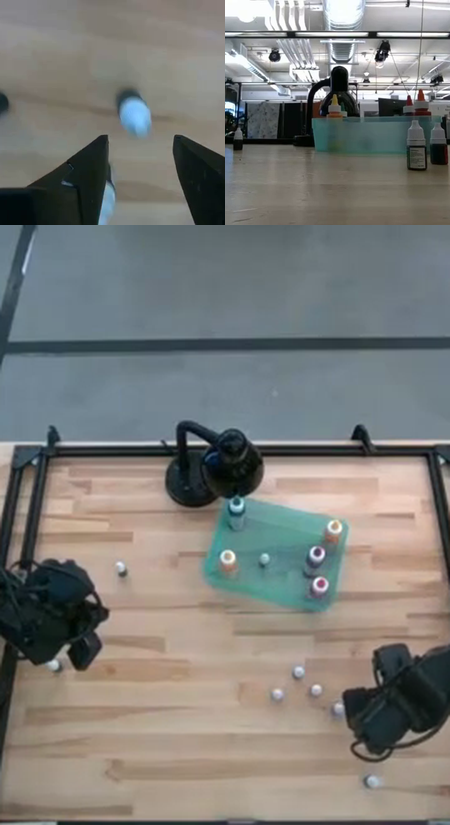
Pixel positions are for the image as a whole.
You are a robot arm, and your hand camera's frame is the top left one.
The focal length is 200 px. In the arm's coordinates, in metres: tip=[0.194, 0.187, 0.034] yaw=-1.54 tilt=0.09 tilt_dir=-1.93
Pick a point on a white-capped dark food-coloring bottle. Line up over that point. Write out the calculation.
White-capped dark food-coloring bottle: pixel (132, 114)
Spot straight below the gripper: (143, 139)
Gap right in the picture ≈ -0.007 m
Gap up in the picture ≈ 0.013 m
Picture right, in the arm's axes = (cos(yaw), sin(yaw)) = (cos(-1.54), sin(-1.54)) = (0.031, -1.000)
Picture up, in the arm's axes = (-sin(yaw), cos(yaw)) = (1.000, 0.031)
Move = gap right × picture right + gap up × picture up = -0.007 × (0.031, -1.000) + 0.013 × (1.000, 0.031) = (0.013, 0.007) m
New position = tip + move = (0.194, 0.187) + (0.013, 0.007) = (0.207, 0.194) m
Length of the move = √(0.013² + 0.007²) = 0.015 m
Already lined up (within 0.02 m)? 0.015 < 0.02, so yes
